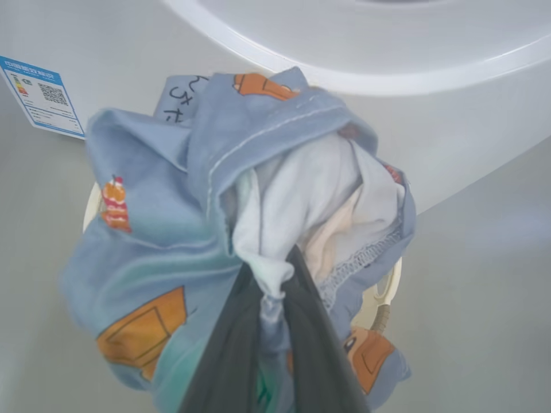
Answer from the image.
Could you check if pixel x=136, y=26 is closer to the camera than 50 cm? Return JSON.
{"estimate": true}
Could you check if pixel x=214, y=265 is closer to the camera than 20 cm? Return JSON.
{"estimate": true}
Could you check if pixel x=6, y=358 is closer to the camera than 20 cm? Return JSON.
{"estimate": false}
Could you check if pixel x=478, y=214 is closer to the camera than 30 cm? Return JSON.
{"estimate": false}
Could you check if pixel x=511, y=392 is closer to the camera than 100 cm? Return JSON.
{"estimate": true}
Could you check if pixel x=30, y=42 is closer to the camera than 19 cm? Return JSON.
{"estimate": false}
